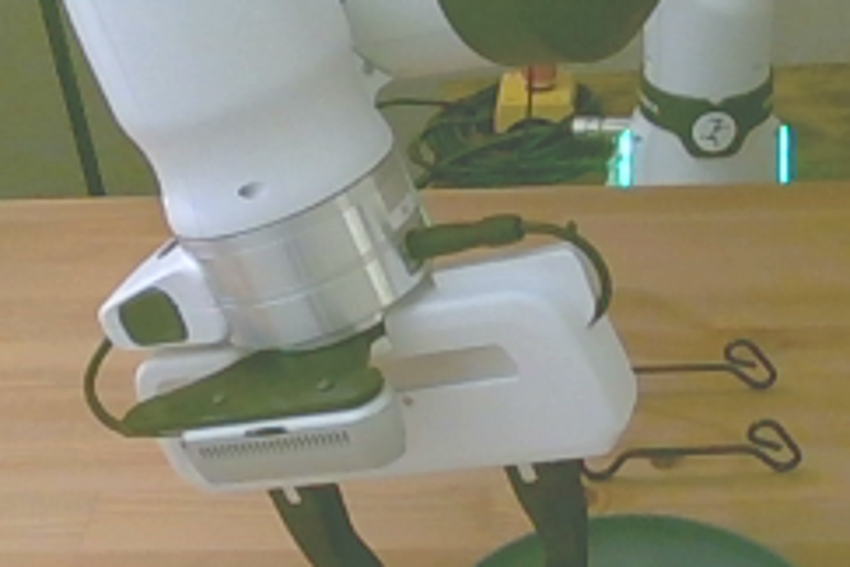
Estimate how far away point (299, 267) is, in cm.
47.0
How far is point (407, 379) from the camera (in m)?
0.51
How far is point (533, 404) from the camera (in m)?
0.50
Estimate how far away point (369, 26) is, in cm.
49.6
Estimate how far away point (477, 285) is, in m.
0.48
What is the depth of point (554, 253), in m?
0.48
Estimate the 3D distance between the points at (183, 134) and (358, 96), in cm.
6.4
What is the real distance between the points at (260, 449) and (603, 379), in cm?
15.1
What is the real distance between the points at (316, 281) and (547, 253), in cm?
8.1
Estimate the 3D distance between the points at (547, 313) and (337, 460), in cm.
12.1
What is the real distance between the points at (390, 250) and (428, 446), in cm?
8.4
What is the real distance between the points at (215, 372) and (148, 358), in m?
0.03
